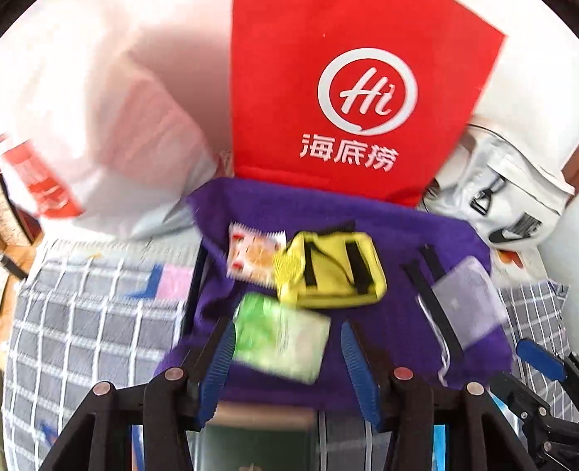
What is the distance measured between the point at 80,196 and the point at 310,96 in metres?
0.199

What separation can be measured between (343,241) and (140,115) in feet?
0.702

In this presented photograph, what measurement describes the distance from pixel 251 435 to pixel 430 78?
0.292 meters

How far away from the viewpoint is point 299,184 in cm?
27.2

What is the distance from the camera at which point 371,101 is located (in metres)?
0.188

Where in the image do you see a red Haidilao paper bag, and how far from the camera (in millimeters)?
[334, 54], 156 millimeters

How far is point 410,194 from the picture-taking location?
0.277 metres

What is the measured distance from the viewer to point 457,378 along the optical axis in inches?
7.76

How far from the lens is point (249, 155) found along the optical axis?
0.808ft

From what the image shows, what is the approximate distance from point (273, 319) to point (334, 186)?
15.5cm

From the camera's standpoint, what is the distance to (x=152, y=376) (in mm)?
172

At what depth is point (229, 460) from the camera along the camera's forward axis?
104 mm

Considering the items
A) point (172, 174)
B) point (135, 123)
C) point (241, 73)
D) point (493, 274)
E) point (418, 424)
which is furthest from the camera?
point (493, 274)

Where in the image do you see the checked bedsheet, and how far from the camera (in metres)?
(85,303), 0.194 metres

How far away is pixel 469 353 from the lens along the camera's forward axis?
21.3cm

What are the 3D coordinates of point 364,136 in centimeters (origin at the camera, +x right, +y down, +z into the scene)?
(6.9, -9.3, 21.8)

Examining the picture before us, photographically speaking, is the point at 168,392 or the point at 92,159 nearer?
the point at 168,392

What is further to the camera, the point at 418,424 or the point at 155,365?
the point at 155,365

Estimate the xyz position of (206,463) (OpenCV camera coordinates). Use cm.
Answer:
(-5.1, 13.4, 10.1)
